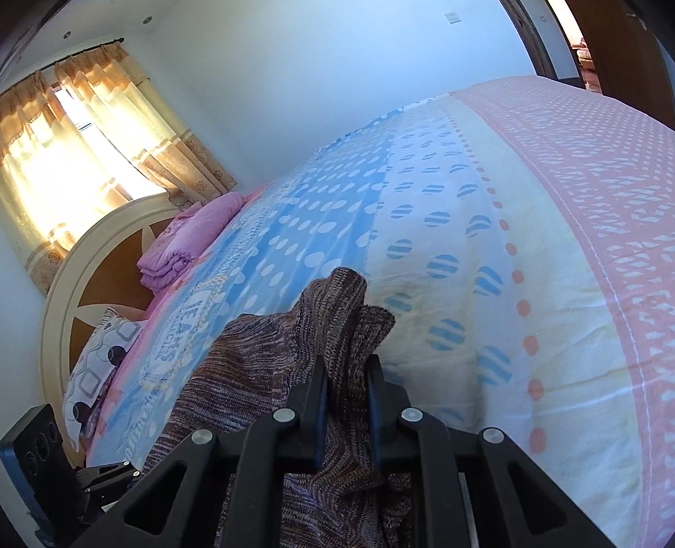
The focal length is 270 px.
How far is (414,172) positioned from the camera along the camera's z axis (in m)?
0.387

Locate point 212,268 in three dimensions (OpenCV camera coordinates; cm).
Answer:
(-35.3, -2.0, 70.1)

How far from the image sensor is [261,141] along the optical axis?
198.8cm

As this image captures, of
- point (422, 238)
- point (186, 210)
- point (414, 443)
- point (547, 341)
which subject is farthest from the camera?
point (186, 210)

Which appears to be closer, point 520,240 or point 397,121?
point 520,240

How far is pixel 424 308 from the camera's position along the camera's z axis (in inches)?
7.75

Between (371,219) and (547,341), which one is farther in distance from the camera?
(371,219)

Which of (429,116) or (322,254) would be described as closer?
(322,254)

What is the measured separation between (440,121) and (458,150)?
9.77 inches

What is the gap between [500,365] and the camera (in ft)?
0.427

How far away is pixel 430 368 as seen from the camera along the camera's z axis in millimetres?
157

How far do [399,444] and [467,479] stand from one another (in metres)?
0.025

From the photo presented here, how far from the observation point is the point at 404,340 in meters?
0.186

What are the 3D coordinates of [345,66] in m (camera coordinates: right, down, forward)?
(0.047, -1.477, 1.482)

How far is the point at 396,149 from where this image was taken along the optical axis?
53.5 centimetres

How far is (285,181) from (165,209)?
847mm

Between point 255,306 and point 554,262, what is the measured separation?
0.369 m

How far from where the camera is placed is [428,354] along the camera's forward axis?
166mm

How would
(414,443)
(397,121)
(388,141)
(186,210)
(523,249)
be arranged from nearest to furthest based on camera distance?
(414,443) → (523,249) → (388,141) → (397,121) → (186,210)

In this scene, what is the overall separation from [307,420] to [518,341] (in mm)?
135

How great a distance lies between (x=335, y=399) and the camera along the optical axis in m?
0.102

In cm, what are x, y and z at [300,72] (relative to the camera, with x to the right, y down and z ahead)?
(-28.1, -149.3, 155.8)

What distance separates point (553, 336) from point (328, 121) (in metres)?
2.064
